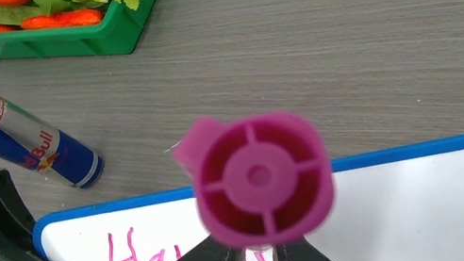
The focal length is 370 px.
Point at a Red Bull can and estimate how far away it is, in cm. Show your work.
Location: (33, 142)
Opposite edges: (21, 166), (41, 121)
Span in pixels = sqrt((41 - 21)^2 + (166 - 121)^2) = 49 px
Physical span: about 4.8 cm
Depth = focal length * physical span / span in pixels = 370 * 4.8 / 49 = 36.2 cm
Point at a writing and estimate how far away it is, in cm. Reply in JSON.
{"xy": [132, 255], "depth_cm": 21.7}
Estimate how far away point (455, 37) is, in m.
0.334
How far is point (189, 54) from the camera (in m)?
0.451
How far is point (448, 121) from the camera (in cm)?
30.9
